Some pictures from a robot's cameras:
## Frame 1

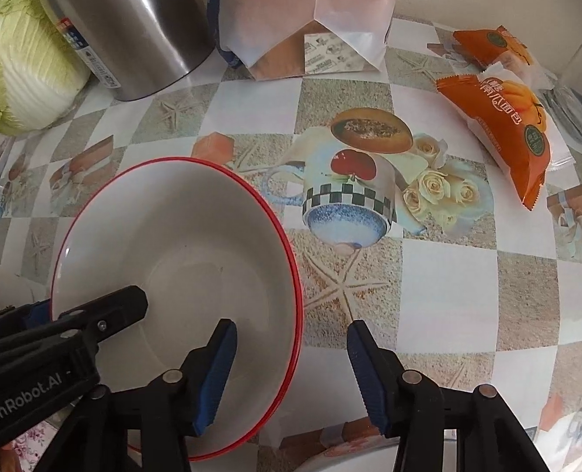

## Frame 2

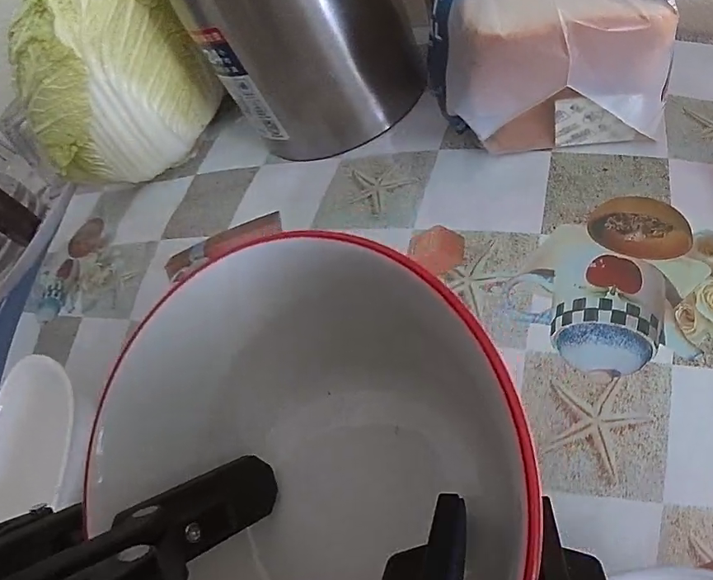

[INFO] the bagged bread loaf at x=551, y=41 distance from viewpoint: 19 centimeters.
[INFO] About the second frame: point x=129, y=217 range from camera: 40 centimeters.
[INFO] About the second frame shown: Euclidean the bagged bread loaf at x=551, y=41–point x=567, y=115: 5 centimeters.
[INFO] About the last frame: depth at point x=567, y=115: 23 centimeters.
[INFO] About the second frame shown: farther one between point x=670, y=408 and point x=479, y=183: Point x=479, y=183.
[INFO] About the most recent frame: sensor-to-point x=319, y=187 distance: 32 centimeters.
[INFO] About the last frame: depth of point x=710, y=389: 17 centimeters.
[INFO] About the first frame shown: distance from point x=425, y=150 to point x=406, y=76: 8 centimeters.
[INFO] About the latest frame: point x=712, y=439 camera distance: 16 centimeters.
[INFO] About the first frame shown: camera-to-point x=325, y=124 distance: 16 centimeters.
